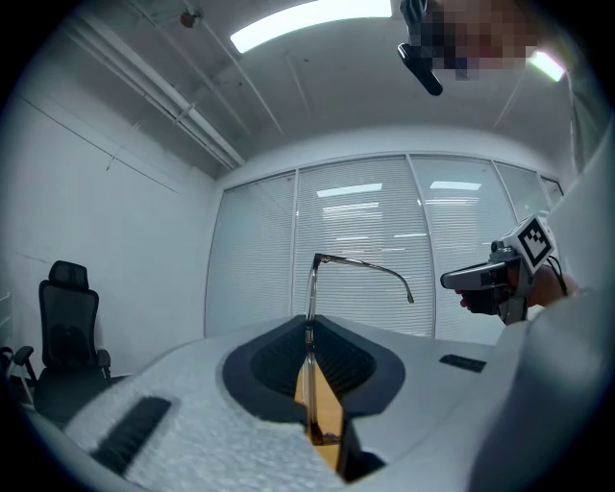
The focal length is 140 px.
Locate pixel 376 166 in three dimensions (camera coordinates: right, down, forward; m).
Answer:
(0.639, -0.740, 1.196)

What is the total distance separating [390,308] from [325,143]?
1.73 metres

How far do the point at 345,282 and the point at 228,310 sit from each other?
1188 millimetres

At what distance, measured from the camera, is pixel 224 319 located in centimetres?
128.7

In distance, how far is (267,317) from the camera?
3.778 feet

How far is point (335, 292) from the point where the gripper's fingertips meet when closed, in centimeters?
100.4

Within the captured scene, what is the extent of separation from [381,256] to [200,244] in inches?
78.14

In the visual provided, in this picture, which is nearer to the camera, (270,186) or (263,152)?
(270,186)

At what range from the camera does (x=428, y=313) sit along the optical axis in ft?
2.63

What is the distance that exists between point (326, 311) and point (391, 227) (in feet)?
2.70

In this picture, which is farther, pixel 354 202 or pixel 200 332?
pixel 200 332

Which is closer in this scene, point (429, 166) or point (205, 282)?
point (429, 166)

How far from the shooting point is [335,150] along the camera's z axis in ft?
4.46

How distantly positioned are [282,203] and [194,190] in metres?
1.27

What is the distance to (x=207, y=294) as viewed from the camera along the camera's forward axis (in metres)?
1.44

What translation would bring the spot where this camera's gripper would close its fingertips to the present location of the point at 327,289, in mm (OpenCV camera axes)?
(136, 288, 961)

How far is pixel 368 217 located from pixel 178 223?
200.1 cm

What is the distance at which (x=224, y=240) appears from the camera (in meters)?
1.53

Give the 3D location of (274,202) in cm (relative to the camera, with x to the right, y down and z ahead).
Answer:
(-35.0, -44.2, 143.8)

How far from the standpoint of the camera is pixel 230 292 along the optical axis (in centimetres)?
133.9

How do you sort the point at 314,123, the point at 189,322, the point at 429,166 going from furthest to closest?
1. the point at 314,123
2. the point at 189,322
3. the point at 429,166

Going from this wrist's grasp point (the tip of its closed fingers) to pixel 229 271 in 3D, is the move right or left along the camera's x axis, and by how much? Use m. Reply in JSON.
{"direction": "left", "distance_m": 0.842}

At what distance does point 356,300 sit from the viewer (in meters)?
0.99

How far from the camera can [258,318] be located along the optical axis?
1176 mm

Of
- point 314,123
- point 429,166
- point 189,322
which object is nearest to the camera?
point 429,166

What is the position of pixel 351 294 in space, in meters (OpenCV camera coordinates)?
(0.315, 0.364, 1.010)

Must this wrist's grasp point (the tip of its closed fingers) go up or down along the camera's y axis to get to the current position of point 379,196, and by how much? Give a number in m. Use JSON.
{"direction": "up", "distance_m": 0.466}
